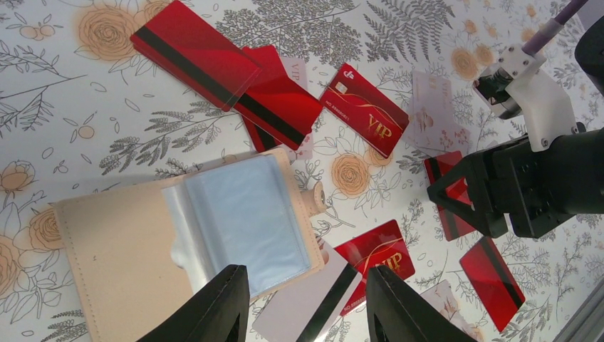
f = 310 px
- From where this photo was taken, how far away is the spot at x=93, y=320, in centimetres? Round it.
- 18 cm
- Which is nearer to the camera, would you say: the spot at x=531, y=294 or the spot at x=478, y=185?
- the spot at x=478, y=185
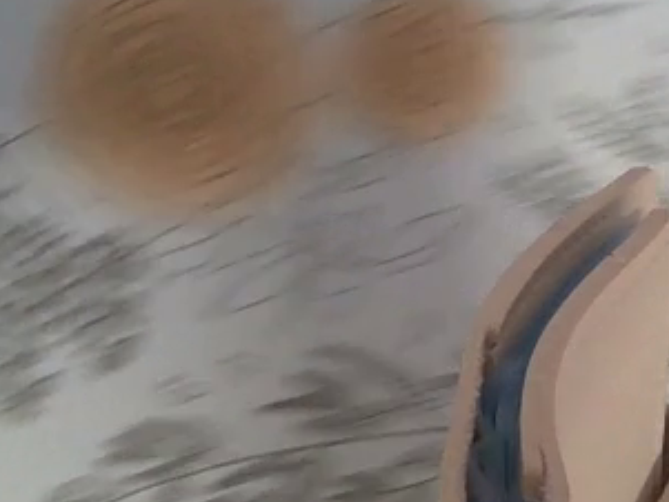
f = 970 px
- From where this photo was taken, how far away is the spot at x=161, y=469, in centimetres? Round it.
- 17 cm
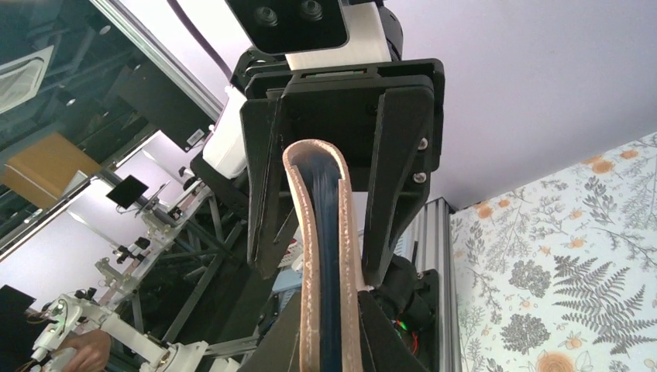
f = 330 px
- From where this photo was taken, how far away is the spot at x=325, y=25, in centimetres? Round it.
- 14 cm
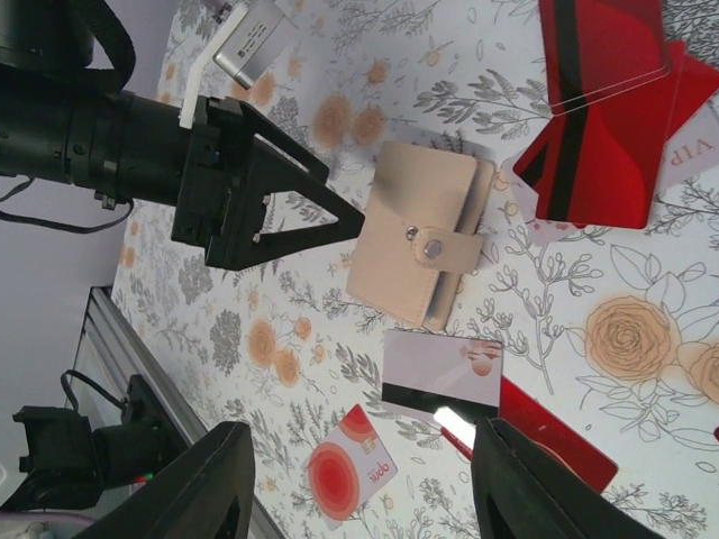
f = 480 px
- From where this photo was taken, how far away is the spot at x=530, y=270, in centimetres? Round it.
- 26 cm
